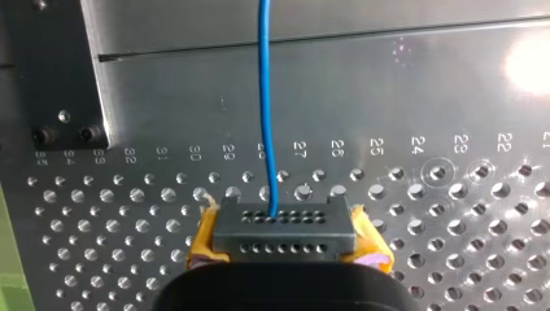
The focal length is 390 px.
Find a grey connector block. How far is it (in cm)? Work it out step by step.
Position in the image: (286, 224)
Edges: (214, 233), (351, 227)
Size in the image = √((351 − 214)² + (233 − 227)²) = 137 px
Physical size ≈ 3.9 cm
Distance from the camera = focal length × physical size ÷ size in the image = 390 × 3.9 ÷ 137 = 11.1 cm
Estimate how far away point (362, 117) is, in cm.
19.9
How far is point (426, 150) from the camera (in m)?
0.20
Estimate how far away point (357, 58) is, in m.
0.19
